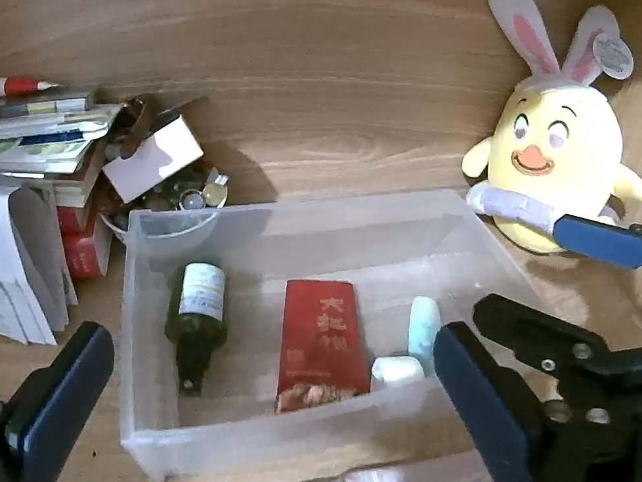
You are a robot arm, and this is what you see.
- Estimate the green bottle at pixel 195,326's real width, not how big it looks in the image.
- It measures about 0.040 metres.
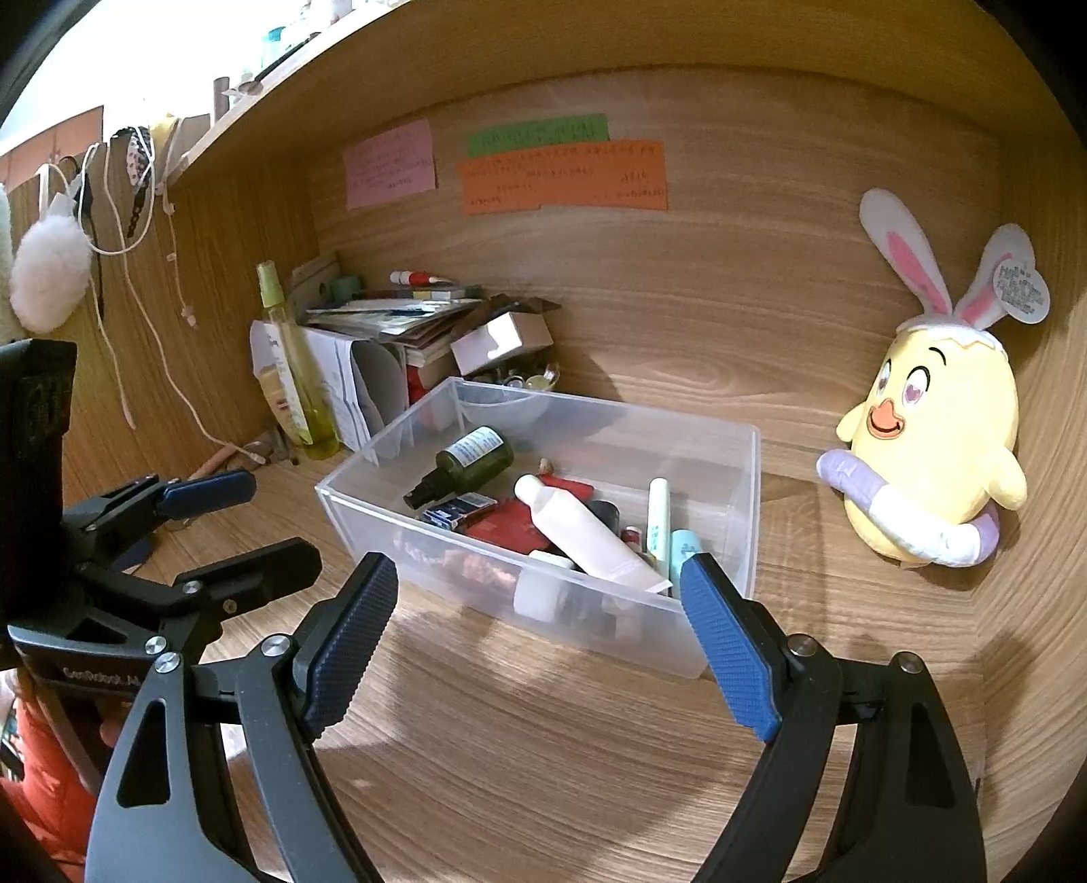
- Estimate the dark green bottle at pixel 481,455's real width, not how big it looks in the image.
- It measures about 0.039 metres.
